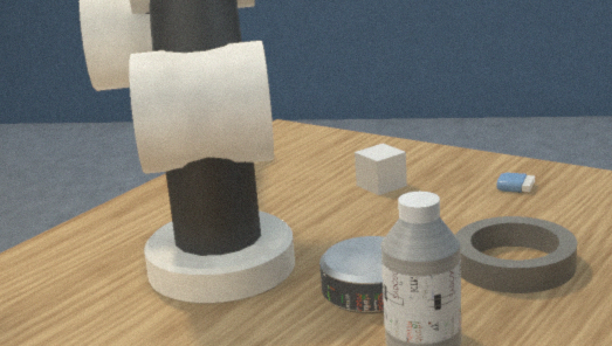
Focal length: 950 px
Distance between the block @ [380, 168] and the spot at pixel [21, 261] please
(1) 82.4 cm
(2) 38.2 cm
=> (2) 38.2 cm
Of the bottle @ [421, 281] and the block @ [380, 168], which is a longer way from the camera?
(1) the block
(2) the bottle
=> (1) the block
By what amount is the spot at pixel [391, 156] deeper than the spot at pixel [407, 340]?
(1) 30.6 cm
(2) 6.8 cm
(3) 64.7 cm
(4) 14.4 cm
=> (1) 30.6 cm
How far is the spot at pixel [548, 281] from me, looking through this camera?
(1) 169.6 cm
(2) 80.4 cm
=> (2) 80.4 cm
Could you estimate how far the spot at pixel [21, 261] is from the camera?
(1) 93.2 cm
(2) 11.0 cm
(3) 22.4 cm
(4) 45.7 cm
=> (1) 93.2 cm
